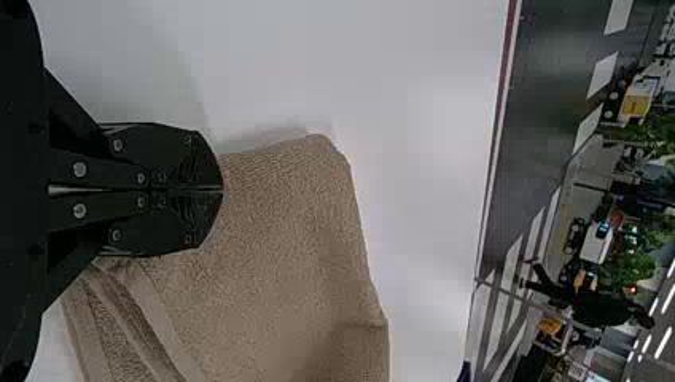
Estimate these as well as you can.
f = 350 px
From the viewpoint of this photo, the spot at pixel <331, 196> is 24.6 centimetres away.
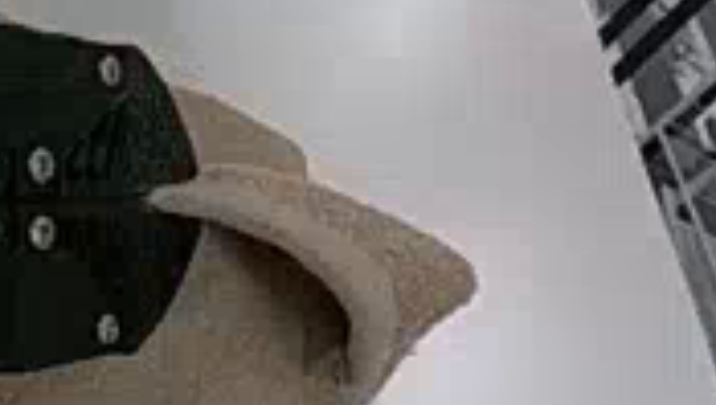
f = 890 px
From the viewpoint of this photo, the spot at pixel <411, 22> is 67.4 centimetres away.
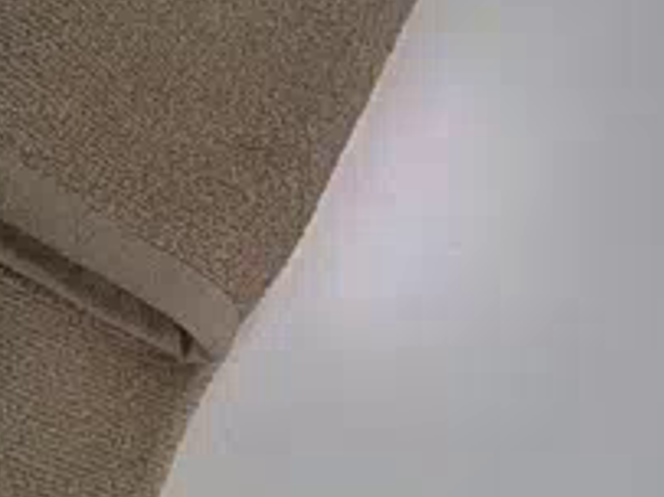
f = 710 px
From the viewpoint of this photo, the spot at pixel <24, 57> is 19.8 centimetres away.
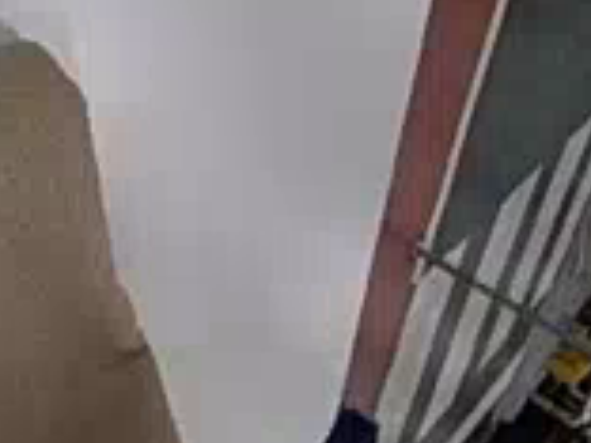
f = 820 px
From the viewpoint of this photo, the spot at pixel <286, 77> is 49.4 centimetres away.
